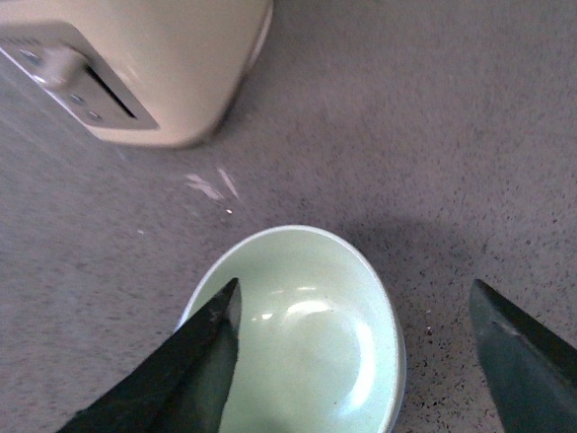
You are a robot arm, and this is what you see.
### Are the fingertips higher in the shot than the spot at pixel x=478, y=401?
yes

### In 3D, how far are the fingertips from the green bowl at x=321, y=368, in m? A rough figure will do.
0.16

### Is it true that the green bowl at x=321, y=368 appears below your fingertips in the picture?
yes

